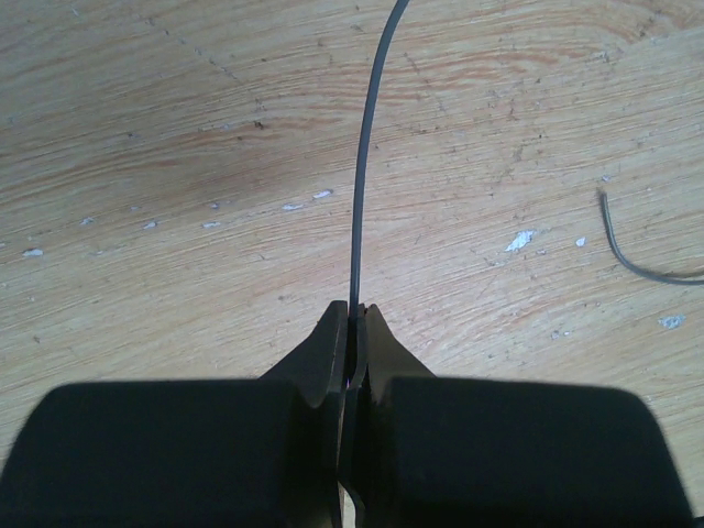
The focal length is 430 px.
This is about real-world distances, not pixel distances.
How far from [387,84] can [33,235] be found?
173 mm

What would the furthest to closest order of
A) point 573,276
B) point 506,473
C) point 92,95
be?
point 573,276 > point 92,95 > point 506,473

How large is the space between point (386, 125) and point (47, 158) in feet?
0.49

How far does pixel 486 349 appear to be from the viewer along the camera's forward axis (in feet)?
0.79

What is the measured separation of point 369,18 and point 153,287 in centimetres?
15.7

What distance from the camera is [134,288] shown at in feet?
0.67

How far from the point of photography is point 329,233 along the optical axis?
21.0 cm

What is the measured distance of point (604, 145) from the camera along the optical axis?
0.22 meters

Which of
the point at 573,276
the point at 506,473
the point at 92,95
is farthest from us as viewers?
the point at 573,276

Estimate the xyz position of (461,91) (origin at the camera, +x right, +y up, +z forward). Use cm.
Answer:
(5.1, 8.1, 20.0)

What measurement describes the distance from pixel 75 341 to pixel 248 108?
0.14 meters

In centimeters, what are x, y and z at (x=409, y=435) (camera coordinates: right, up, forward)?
(0.4, -1.3, 3.2)

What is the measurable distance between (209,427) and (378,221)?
0.18m

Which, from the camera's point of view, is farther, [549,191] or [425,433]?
[549,191]

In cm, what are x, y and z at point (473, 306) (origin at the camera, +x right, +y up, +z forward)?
(6.5, -2.2, 23.3)

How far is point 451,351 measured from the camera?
23.9 centimetres

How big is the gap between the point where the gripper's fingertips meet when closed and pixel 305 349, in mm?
52

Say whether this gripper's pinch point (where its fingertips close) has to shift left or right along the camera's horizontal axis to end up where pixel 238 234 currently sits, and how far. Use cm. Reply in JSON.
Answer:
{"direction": "left", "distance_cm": 4.8}

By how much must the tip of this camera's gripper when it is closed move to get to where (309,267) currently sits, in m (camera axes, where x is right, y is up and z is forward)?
(-0.015, 0.017, 0.064)

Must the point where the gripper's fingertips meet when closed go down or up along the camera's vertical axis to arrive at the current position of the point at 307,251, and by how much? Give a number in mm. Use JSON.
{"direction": "up", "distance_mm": 25}

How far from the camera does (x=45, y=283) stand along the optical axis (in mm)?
196

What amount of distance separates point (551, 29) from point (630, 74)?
0.05 meters

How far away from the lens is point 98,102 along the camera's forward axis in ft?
0.59

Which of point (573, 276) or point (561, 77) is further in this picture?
point (573, 276)

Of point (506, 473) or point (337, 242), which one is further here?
point (337, 242)

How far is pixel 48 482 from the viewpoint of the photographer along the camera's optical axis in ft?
0.10

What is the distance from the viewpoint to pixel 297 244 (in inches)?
8.24
